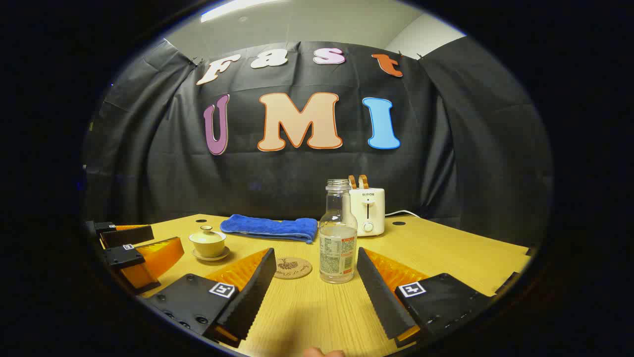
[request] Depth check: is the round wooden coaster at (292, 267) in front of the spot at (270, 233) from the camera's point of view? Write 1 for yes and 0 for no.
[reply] 1
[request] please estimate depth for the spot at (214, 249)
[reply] about 28.4 centimetres
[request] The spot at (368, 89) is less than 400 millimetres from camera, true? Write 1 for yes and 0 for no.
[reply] 0
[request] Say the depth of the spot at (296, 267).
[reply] about 32.4 centimetres
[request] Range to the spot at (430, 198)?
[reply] about 71.7 centimetres
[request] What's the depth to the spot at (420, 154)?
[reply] about 71.8 centimetres
